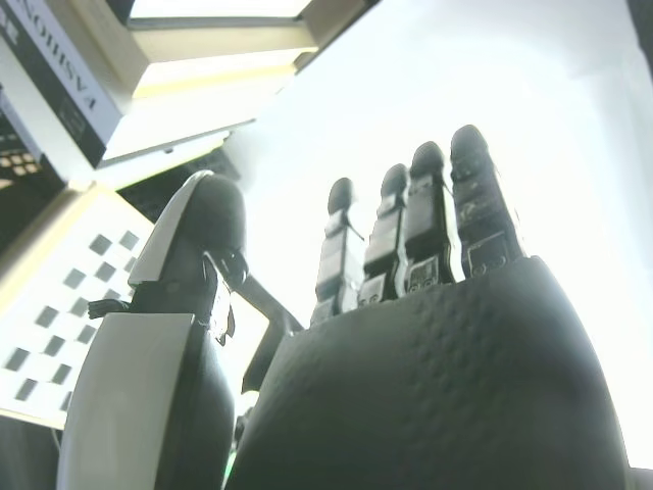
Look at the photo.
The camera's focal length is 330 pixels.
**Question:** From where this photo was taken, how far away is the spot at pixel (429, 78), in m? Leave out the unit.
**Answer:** 0.411

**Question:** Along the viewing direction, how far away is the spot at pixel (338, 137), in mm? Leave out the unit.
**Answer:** 516

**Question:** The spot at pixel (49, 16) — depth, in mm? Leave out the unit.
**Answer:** 182

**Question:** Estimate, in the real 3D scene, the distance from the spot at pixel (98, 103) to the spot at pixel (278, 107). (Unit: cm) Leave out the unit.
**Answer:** 36.7

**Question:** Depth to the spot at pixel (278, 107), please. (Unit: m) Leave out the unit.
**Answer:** 0.532

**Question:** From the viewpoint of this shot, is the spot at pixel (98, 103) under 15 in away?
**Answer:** yes

